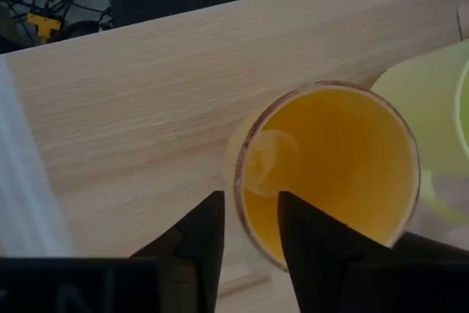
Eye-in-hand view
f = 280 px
The lateral shift required before the jaws line up with the yellow-green mug at (442, 88) is 10 centimeters right.
In the pointing direction, the distance still to close between the jaws and the yellow-green mug at (442, 88) is 6 centimeters.
To point straight at the yellow-green mug at (442, 88), the robot's hand shifts in its camera picture up.
